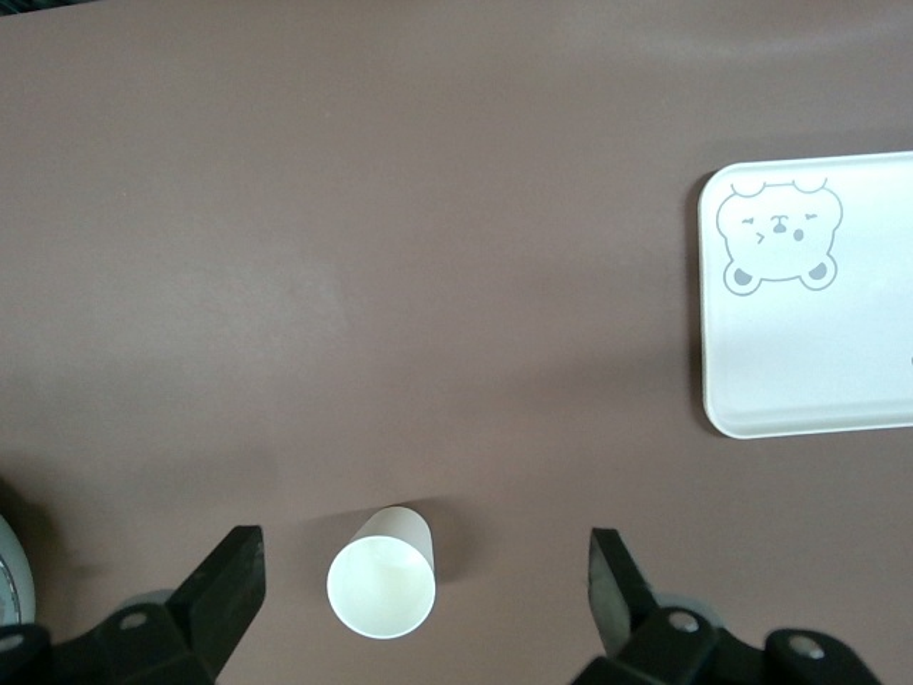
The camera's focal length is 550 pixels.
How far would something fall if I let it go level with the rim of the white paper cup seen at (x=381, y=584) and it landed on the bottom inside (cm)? 8.0 cm.
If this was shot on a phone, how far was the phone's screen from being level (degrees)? 5 degrees.
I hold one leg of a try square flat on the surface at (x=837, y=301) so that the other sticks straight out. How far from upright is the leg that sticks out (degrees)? 0 degrees.
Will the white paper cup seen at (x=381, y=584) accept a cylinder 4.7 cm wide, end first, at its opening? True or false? True.
